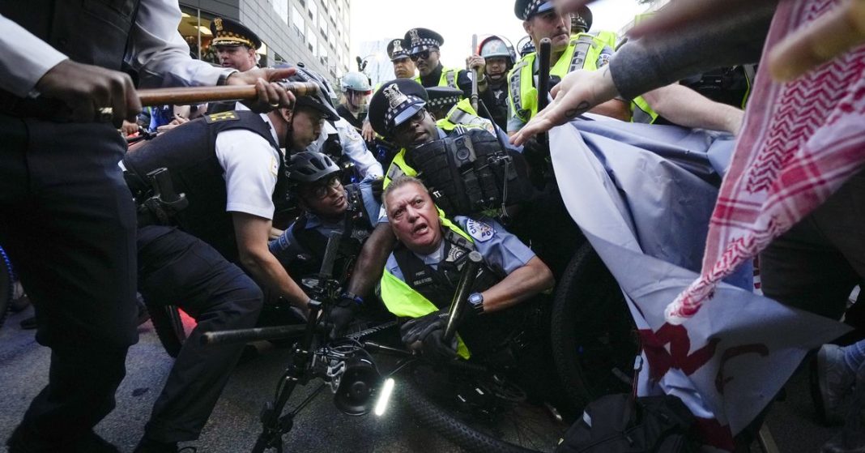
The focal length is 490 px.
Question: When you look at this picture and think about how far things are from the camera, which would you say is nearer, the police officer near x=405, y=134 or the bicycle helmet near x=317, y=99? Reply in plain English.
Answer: Between the police officer near x=405, y=134 and the bicycle helmet near x=317, y=99, the one closer to the camera is the bicycle helmet.

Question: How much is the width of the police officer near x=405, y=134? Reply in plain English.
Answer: In reality, the police officer near x=405, y=134 is 0.54 m wide.

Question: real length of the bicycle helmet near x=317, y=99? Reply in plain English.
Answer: The longest side of the bicycle helmet near x=317, y=99 is approximately 0.29 m.

